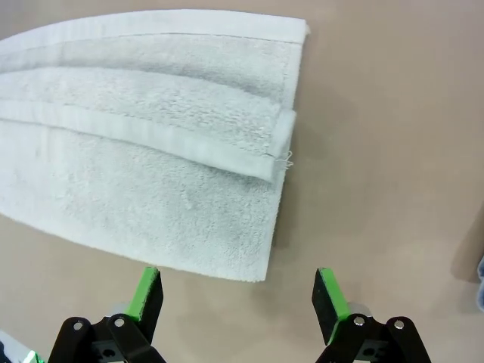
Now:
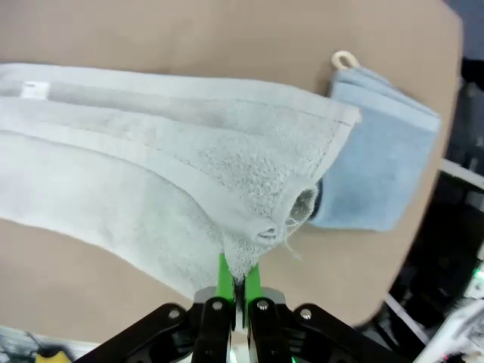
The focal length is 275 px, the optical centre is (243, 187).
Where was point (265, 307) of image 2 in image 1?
on the gripper
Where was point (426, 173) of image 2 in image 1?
out of view
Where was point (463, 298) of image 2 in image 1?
out of view
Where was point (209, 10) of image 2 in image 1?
out of view
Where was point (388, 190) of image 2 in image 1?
out of view
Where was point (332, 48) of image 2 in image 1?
out of view
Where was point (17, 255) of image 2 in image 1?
[79, 306]
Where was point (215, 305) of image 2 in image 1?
on the gripper
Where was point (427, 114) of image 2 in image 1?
out of view
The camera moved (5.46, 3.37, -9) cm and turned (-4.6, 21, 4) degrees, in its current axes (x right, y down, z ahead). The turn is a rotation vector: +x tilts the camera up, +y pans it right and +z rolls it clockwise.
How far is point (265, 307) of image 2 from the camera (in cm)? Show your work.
In image 1: it moves with the camera, so can't triangulate
Estimated depth ≈ 9.6 cm
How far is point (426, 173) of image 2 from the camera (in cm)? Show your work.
In image 1: out of view, so can't triangulate
Estimated depth ≈ 36.6 cm
